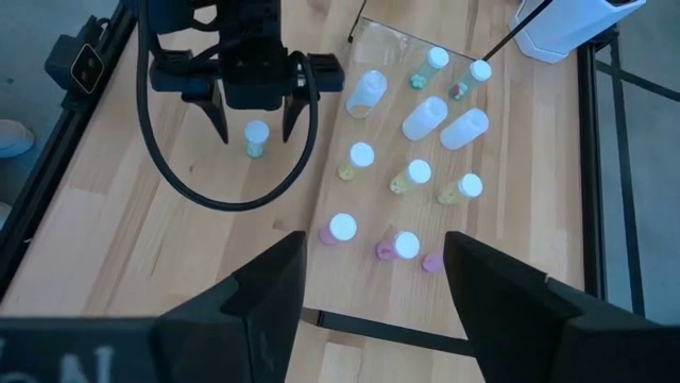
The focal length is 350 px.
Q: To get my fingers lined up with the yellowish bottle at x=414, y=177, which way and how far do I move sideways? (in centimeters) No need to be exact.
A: 7 centimeters right
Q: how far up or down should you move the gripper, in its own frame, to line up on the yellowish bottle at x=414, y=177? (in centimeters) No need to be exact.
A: 6 centimeters down
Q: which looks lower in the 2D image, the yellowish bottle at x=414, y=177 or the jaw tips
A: the jaw tips
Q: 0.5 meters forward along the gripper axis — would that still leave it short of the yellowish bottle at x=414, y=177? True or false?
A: false
